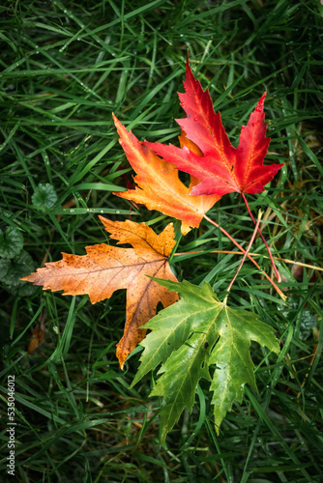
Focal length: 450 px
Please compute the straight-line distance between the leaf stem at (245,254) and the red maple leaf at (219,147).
0.069 m
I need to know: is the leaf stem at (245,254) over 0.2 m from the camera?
yes
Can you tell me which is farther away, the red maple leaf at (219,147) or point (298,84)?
point (298,84)
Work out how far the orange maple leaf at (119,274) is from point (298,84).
0.184 m
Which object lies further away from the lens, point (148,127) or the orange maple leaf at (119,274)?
point (148,127)
